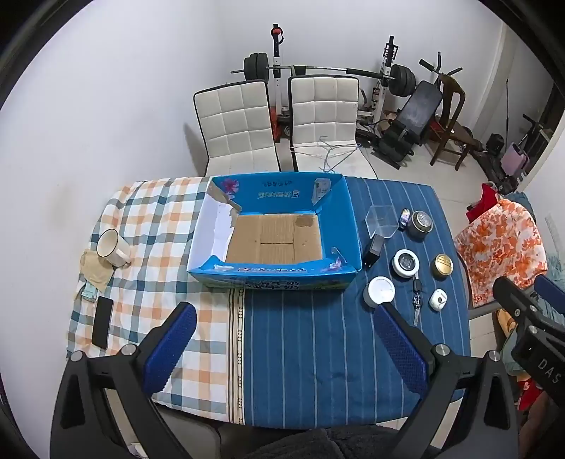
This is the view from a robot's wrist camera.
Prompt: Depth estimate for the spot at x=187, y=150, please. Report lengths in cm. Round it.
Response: Looks like 120 cm.

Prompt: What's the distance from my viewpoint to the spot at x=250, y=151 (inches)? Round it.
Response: The depth is 48 in.

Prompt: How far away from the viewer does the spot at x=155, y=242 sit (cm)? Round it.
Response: Estimated at 56 cm.

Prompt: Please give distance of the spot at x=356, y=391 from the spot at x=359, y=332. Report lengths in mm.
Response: About 139 mm, straight-line.

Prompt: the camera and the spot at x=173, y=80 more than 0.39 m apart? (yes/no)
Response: Yes.

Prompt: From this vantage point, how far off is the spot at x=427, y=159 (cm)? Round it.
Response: The depth is 180 cm.

